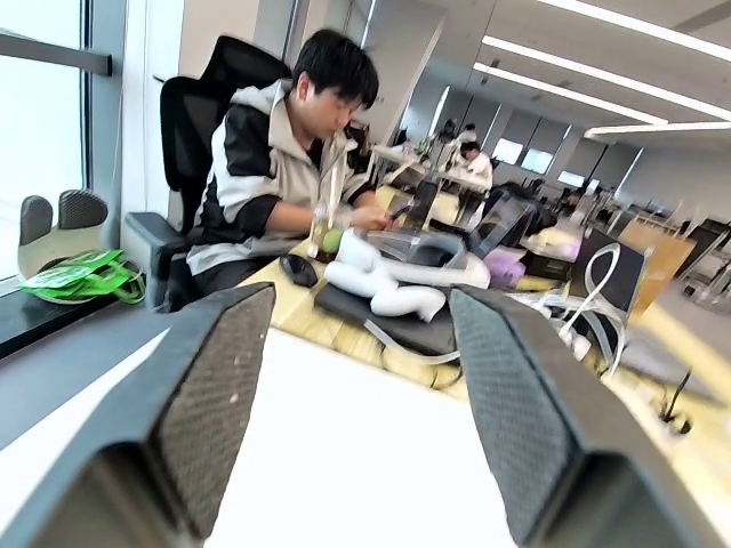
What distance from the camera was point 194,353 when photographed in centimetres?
6.4

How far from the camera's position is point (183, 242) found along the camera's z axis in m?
0.908

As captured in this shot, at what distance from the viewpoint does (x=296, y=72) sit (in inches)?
35.25

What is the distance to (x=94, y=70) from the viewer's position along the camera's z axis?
4.099 ft

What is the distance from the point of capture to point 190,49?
1231 millimetres

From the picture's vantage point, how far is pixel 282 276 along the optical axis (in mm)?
648

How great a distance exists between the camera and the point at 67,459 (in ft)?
0.155

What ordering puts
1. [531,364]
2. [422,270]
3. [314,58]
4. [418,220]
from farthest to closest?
1. [418,220]
2. [314,58]
3. [422,270]
4. [531,364]

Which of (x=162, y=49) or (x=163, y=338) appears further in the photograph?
(x=162, y=49)

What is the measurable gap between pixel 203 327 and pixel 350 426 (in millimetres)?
346

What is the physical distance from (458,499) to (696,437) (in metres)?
0.527

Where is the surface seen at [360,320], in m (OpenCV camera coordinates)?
(-0.005, 0.060, 0.558)

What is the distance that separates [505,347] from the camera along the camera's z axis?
6.8 centimetres

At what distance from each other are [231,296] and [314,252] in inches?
26.63

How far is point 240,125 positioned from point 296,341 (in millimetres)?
666

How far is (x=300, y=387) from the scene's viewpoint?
0.408 metres

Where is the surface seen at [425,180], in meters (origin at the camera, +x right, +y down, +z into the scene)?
(0.229, -0.375, 1.269)

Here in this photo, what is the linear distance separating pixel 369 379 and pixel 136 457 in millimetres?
416

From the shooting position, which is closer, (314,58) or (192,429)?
(192,429)

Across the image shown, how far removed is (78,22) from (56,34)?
0.105 metres

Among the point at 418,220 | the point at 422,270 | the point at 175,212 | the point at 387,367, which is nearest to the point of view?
the point at 387,367

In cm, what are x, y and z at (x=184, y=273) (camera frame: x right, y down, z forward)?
(-53.1, -2.8, 103.4)
